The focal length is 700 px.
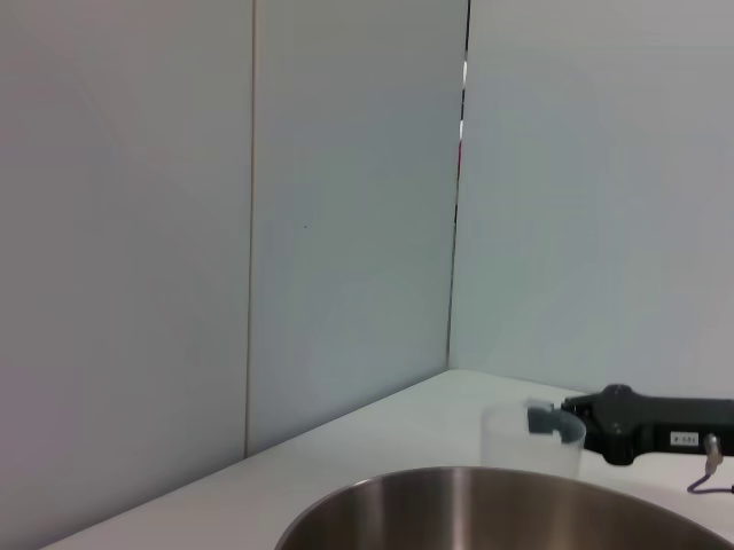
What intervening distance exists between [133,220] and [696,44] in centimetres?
63.3

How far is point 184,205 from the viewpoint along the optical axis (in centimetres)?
55.0

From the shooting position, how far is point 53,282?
1.536 ft

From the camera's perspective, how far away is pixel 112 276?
505 mm

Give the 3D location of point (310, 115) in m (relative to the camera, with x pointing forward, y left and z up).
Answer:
(0.664, 0.046, 0.155)

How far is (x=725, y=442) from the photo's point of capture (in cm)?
46.1

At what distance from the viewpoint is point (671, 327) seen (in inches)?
32.19

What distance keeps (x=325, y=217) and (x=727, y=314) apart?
0.465m

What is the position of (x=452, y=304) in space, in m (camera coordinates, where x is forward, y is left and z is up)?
(0.953, -0.127, -0.036)

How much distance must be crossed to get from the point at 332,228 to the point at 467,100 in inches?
12.67

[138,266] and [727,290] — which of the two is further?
[727,290]

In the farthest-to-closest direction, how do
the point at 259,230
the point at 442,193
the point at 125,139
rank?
the point at 442,193 → the point at 259,230 → the point at 125,139

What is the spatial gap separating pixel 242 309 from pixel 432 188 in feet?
1.160

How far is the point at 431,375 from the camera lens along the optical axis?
92.4cm

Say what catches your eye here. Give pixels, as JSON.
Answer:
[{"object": "cup", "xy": [530, 441]}]

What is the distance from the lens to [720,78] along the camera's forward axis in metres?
0.766

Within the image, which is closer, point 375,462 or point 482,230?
point 375,462

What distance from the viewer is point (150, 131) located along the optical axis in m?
0.518
